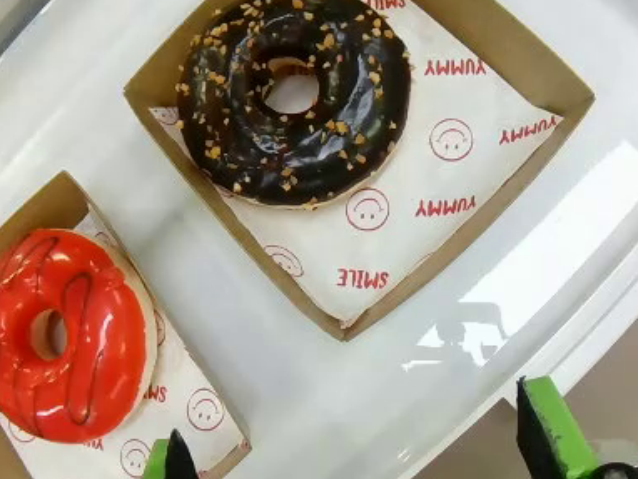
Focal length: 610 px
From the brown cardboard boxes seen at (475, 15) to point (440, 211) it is 8.2 centimetres.
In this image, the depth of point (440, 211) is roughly 23.8 centimetres.
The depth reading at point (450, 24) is 24.6 centimetres.
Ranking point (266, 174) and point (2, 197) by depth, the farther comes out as point (2, 197).
